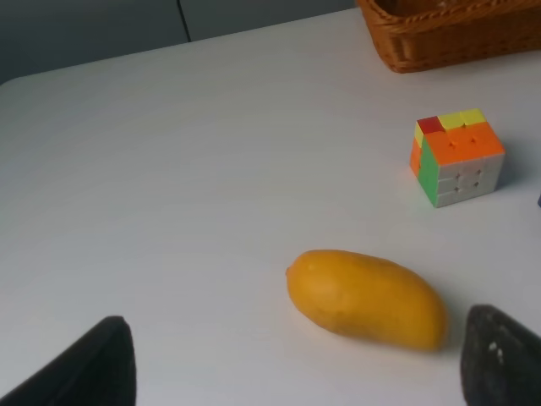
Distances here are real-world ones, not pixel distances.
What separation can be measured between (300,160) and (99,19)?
363 millimetres

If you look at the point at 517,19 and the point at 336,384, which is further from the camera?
the point at 517,19

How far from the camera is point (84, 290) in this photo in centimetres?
43.0

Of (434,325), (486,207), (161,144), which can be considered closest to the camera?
(434,325)

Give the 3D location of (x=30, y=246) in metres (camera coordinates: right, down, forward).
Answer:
(-0.214, 0.042, 0.466)

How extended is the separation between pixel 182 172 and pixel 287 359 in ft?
0.711

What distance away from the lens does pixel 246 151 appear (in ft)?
1.686

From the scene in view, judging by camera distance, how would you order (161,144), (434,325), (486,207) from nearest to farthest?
(434,325) → (486,207) → (161,144)

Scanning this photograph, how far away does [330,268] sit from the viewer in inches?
14.19

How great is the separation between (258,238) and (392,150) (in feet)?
0.523

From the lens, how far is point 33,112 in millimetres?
589

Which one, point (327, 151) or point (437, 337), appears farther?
point (327, 151)

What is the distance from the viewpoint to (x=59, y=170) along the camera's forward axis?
0.524m

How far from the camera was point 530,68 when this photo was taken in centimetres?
54.9

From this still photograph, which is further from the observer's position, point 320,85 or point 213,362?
point 320,85

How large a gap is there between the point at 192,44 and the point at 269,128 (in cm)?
18.8

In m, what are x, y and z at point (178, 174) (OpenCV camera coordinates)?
(-0.089, -0.025, 0.503)

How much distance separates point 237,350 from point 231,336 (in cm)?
1.3

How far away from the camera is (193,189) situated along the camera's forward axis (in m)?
0.489

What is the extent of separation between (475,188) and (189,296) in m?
0.254

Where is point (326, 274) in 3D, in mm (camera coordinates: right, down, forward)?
(40, 52, 359)

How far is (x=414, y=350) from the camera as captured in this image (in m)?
0.370

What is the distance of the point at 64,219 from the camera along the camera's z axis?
0.482 metres
